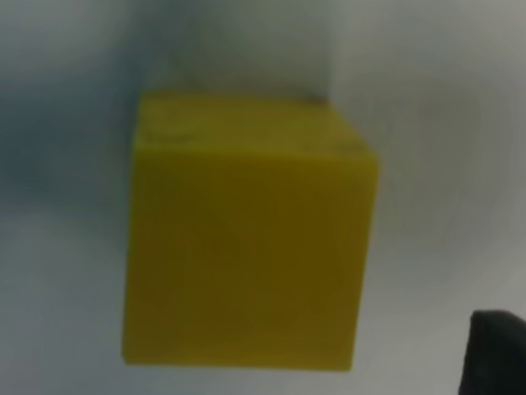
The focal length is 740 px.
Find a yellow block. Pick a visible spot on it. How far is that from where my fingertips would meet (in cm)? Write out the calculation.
Where the fingertips would meet: pixel (203, 336), depth: about 12.4 cm
Yellow block: pixel (254, 190), depth: about 11.9 cm
Ahead = object depth - fingertip depth = 11.9 - 12.4 = -0.5 cm
Right of the fingertips: about 0.8 cm
Down from the fingertips: about -2.4 cm
Total distance = sqrt(ahead^2 + right^2 + down^2) = sqrt((-0.5)^2 + 0.8^2 + (-2.4)^2) = 2.6 cm
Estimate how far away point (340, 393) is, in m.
0.18
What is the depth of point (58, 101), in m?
0.15
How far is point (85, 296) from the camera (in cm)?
16.8
